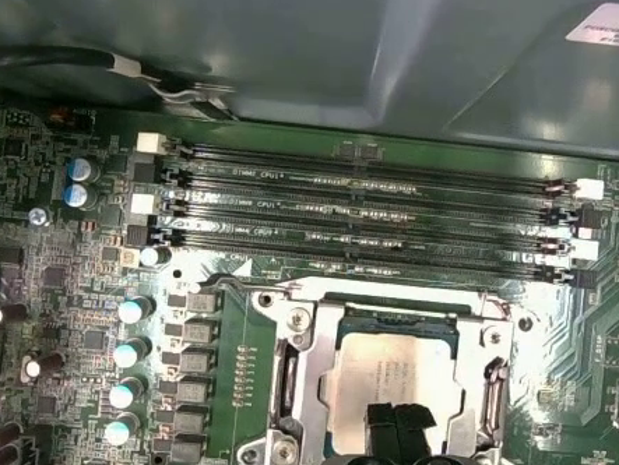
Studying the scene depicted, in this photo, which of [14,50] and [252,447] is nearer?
[14,50]

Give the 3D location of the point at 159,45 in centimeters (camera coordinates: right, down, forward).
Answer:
(-3.8, -4.8, 14.3)

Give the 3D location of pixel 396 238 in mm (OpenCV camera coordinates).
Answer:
(31, 2, 197)

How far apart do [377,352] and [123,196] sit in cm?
10.5

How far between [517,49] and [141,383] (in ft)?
0.543

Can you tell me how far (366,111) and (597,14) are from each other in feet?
0.329

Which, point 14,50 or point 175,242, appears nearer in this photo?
point 14,50

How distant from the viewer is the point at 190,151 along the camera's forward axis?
0.646ft

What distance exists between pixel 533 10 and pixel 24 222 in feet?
0.601

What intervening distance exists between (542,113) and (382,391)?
0.345 feet

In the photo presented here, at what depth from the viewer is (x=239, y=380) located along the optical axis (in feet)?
0.659

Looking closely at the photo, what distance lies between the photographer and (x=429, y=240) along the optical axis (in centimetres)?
19.6

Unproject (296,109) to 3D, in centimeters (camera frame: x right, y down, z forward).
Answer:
(-0.4, -4.3, 19.2)

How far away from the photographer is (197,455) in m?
0.195

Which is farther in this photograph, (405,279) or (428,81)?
(405,279)

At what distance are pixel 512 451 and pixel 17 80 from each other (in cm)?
20.4

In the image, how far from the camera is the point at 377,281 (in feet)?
0.649

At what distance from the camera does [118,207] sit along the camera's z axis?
0.665 feet

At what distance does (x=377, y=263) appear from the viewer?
19.8cm

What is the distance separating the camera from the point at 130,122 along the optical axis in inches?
8.00

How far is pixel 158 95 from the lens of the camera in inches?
7.33
